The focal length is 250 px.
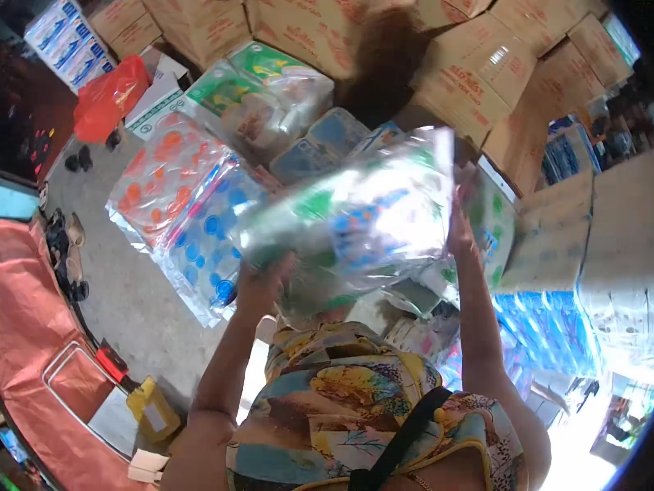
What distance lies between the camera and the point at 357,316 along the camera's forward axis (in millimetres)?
1267

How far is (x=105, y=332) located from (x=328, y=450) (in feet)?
5.709

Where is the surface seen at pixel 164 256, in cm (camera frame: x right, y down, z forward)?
(-40.2, 2.9, 53.2)

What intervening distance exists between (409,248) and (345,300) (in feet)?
0.402

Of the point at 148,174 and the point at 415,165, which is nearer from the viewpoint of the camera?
the point at 415,165

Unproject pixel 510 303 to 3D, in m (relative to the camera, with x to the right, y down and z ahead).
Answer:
(0.460, 0.143, 0.490)

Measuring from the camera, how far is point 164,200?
466 mm

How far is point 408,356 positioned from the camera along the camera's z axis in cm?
27.7

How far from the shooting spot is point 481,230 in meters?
0.518

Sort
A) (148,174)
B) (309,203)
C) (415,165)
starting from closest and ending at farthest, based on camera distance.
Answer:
(309,203), (415,165), (148,174)

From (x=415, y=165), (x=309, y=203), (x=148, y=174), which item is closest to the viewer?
(x=309, y=203)

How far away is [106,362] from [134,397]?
0.286 meters

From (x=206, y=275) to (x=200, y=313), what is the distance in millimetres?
85

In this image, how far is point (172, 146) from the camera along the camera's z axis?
46.1 cm

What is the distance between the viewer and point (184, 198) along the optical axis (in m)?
0.475

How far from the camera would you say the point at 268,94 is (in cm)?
77.3

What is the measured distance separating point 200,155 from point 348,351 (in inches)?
18.97

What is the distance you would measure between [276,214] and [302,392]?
0.191 m

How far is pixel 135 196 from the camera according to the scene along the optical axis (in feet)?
1.486

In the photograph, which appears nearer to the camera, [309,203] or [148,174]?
[309,203]

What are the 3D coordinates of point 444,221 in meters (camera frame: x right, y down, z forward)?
(0.183, -0.036, 0.359)

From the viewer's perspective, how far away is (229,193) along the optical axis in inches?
20.79
